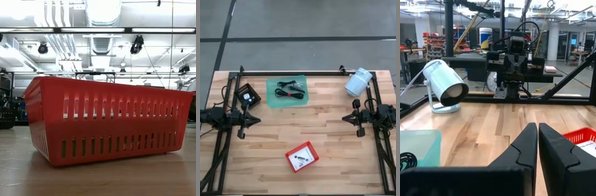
[request] I'm trying to tell which is farther from the camera, point (403, 17) or point (441, 82).
1: point (441, 82)
2: point (403, 17)
[reply] 2: point (403, 17)
[request] How far does point (421, 121) lie from the point of view of this shot?
1: 123.1 centimeters
2: 31.7 centimeters
3: 78.3 centimeters
4: 49.8 centimeters
[reply] 4: 49.8 centimeters
[request] Work out how far point (464, 103) is from the camera's viewpoint.
1: 118.3 centimeters
2: 60.7 centimeters
[reply] 2: 60.7 centimeters
